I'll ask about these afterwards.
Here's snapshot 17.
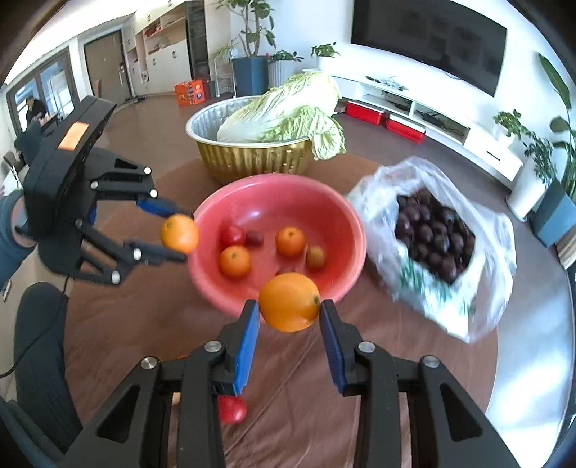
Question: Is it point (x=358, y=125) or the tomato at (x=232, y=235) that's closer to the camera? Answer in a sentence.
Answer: The nearer one is the tomato at (x=232, y=235).

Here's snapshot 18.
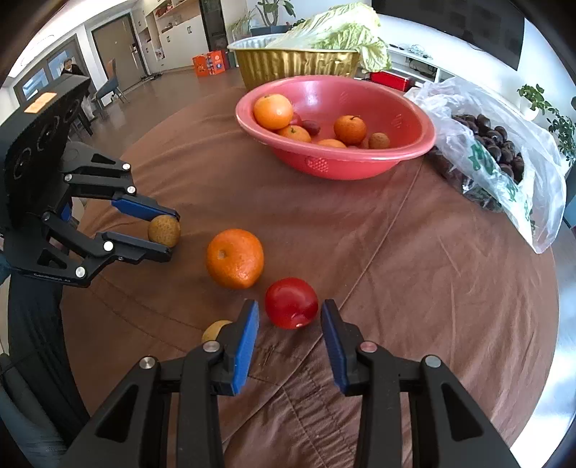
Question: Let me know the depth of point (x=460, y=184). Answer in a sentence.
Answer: Point (x=460, y=184) sits about 17.7 cm away.

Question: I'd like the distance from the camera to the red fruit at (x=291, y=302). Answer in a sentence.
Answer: The camera is 11.9 cm from the red fruit at (x=291, y=302).

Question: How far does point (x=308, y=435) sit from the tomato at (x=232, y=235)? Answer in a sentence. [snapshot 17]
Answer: It's about 23.8 cm.

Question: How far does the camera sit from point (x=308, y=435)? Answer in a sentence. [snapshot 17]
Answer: It's about 15.7 cm away.

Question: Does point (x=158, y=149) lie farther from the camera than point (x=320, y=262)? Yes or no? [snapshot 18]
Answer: Yes.

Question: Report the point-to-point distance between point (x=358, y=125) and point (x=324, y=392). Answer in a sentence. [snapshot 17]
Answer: It comes to 200.2 cm.

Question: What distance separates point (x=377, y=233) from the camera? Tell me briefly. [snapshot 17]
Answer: Roughly 22.7 cm.

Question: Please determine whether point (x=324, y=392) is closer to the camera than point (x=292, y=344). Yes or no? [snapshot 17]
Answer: Yes.

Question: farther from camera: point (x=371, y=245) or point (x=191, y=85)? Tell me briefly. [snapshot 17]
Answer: Looks like point (x=191, y=85).

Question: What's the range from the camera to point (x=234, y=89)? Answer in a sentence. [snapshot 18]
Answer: It's 35.0 cm away.

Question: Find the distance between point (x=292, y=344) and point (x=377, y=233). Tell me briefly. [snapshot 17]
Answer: Straight line: 14.9 cm.

